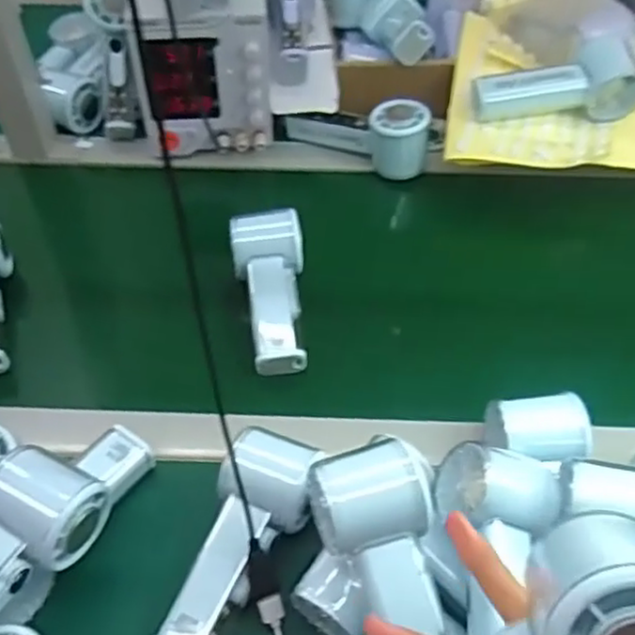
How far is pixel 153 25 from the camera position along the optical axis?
0.64 metres

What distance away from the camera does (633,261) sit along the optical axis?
78.1 cm

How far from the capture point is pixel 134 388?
93.7 cm

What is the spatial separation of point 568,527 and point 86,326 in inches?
30.05

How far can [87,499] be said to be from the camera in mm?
404

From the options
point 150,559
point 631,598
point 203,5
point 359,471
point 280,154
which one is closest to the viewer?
point 631,598

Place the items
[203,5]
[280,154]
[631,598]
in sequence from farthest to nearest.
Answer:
[280,154]
[203,5]
[631,598]

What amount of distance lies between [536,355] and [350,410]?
0.25 m

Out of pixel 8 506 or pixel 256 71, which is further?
pixel 256 71

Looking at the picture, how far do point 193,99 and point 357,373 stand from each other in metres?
0.41

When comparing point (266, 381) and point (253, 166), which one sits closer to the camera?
point (253, 166)

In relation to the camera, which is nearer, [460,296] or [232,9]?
[232,9]

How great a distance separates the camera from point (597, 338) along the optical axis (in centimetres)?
80.9

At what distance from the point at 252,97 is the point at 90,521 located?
446mm

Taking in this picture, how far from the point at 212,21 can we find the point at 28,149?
0.835 ft

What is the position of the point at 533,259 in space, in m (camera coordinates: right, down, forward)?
(0.261, -0.069, 0.852)

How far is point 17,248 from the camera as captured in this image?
84.6cm

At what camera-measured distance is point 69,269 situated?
2.844 feet

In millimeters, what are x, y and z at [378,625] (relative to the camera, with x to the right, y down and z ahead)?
(25, 128, 286)

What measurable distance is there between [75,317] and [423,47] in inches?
21.10

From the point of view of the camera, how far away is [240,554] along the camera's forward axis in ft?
1.40

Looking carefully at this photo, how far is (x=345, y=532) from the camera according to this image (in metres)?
0.38

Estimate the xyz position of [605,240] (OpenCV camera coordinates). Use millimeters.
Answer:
(327, -88, 803)
